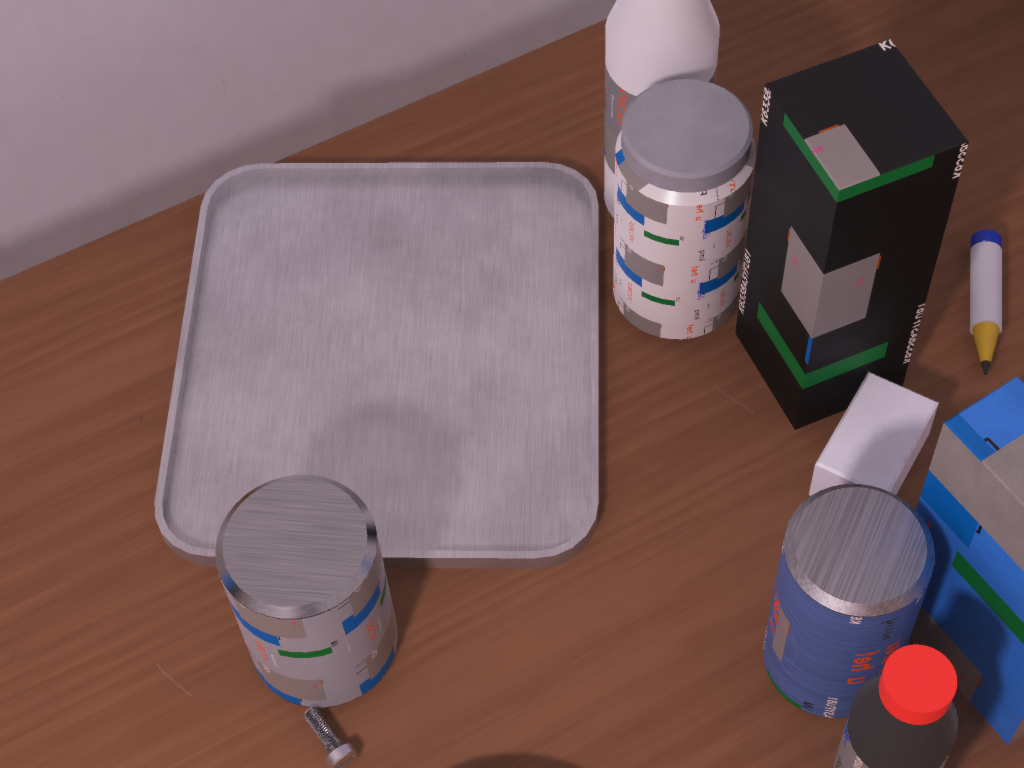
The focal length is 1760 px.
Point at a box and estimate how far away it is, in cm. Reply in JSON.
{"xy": [844, 227], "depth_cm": 80.5}
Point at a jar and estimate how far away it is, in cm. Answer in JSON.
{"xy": [681, 207], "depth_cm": 88.0}
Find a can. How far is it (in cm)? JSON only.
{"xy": [844, 594], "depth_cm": 76.1}
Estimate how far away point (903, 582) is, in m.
0.76
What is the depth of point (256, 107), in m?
1.34
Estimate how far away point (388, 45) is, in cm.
135.7
